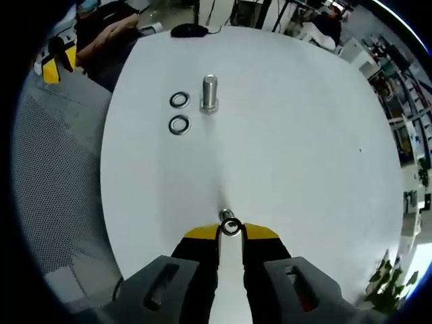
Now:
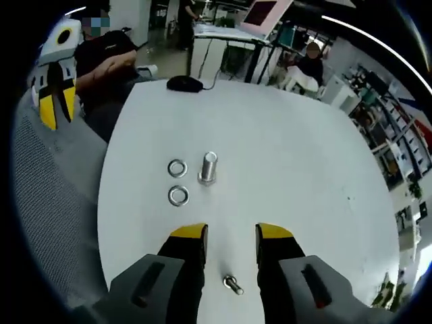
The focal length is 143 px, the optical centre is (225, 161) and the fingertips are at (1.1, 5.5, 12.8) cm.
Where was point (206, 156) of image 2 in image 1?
[205, 78]
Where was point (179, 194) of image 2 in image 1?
[180, 123]
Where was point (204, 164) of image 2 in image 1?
[204, 88]
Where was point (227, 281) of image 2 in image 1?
[223, 214]
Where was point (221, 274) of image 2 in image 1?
[218, 207]
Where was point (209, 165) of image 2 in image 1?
[209, 88]
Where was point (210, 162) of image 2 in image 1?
[209, 83]
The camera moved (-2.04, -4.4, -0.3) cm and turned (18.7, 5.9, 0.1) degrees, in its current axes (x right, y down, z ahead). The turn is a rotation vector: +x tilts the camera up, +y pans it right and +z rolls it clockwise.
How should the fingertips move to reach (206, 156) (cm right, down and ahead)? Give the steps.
In image 1: (205, 78)
Lens distortion: too large to triangulate
Estimated depth: about 19.2 cm
Right of the camera = (x - centre x) * depth / focal length = (206 - 225) * 19.2 / 143 = -2.6 cm
Down from the camera = (y - centre y) * depth / focal length = (156 - 161) * 19.2 / 143 = -0.7 cm
From the fingertips = (right, down, depth) - fingertips = (-2.6, -0.7, 19.2) - (1.1, 5.5, 12.8) = (-3.7, -6.2, 6.4) cm
Would closing now pinch that exact spot? no
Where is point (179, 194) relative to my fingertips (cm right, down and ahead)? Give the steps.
In image 1: (180, 123)
Lens distortion: too large to triangulate
Estimated depth: about 22.3 cm
Right of the camera: about -7.6 cm
Down from the camera: about 5.5 cm
From the fingertips = (right, down, depth) - fingertips = (-7.6, 5.5, 22.3) - (1.1, 5.5, 12.8) = (-8.7, 0.0, 9.5) cm
Would closing now pinch that exact spot? no
